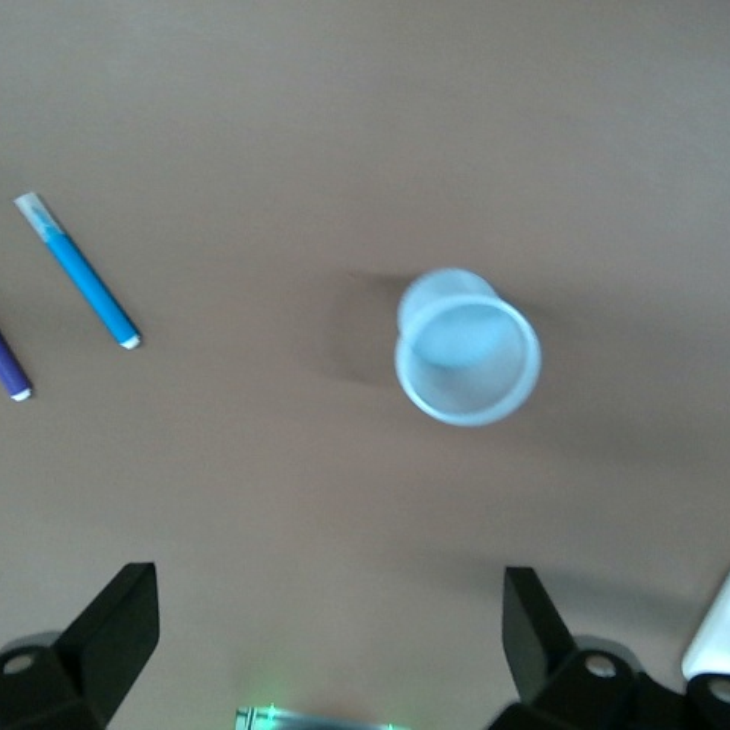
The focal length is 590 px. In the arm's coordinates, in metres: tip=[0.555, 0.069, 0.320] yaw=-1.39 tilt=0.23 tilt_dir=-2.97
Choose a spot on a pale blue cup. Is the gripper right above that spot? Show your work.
Pale blue cup: pixel (469, 353)
Where the gripper would land: (358, 303)
Error right in the picture ≈ 0.088 m
Error up in the picture ≈ -0.041 m
Picture right, in the arm's axes = (cos(yaw), sin(yaw)) = (cos(-1.39), sin(-1.39)) = (0.180, -0.984)
Picture up, in the arm's axes = (-sin(yaw), cos(yaw)) = (0.984, 0.180)
Move = error right * picture right + error up * picture up = 0.088 * (0.180, -0.984) + (-0.041) * (0.984, 0.180) = (-0.025, -0.094) m
New position = tip + move = (0.555, 0.069) + (-0.025, -0.094) = (0.530, -0.025) m
Length of the move = sqrt((-0.025)^2 + (-0.094)^2) = 0.097 m
Lined up (within 0.02 m)? 0.097 >= 0.02, so no
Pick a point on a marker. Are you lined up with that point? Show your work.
Marker: pixel (29, 204)
Where the gripper would land: (358, 303)
Error right in the picture ≈ -0.243 m
Error up in the picture ≈ 0.080 m
Picture right, in the arm's axes = (cos(yaw), sin(yaw)) = (cos(-1.39), sin(-1.39)) = (0.180, -0.984)
Picture up, in the arm's axes = (-sin(yaw), cos(yaw)) = (0.984, 0.180)
Move = error right * picture right + error up * picture up = -0.243 * (0.180, -0.984) + 0.080 * (0.984, 0.180) = (0.035, 0.254) m
New position = tip + move = (0.555, 0.069) + (0.035, 0.254) = (0.590, 0.323) m
Length of the move = sqrt(0.035^2 + 0.254^2) = 0.256 m
Lined up (within 0.02 m)? 0.256 >= 0.02, so no
